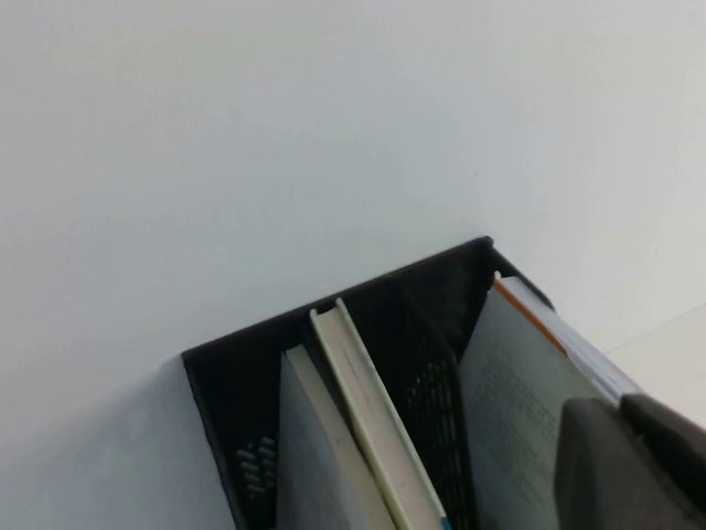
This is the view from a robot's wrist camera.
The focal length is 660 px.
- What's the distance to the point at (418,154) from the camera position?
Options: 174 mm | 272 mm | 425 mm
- 425 mm
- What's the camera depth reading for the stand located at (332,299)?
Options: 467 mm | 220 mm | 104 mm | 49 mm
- 467 mm
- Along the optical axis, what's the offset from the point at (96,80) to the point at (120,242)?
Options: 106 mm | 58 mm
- 58 mm
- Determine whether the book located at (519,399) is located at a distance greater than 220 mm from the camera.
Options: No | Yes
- Yes
